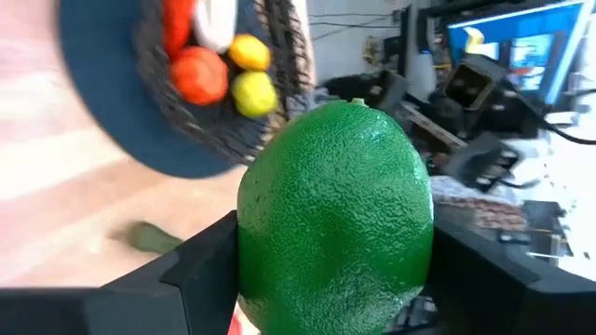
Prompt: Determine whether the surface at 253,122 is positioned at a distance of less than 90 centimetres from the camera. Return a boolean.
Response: True

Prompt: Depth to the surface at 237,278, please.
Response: 8.9 centimetres.

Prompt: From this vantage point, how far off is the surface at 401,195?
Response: 8.1 centimetres.

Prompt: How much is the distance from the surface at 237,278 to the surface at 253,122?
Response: 48.3 centimetres.

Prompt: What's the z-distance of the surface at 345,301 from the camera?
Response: 8.1 centimetres.

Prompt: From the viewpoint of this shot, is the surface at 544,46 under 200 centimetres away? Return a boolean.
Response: True

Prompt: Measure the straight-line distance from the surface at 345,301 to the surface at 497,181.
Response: 31.6 centimetres.

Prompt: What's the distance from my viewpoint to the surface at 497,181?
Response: 32.3 centimetres.

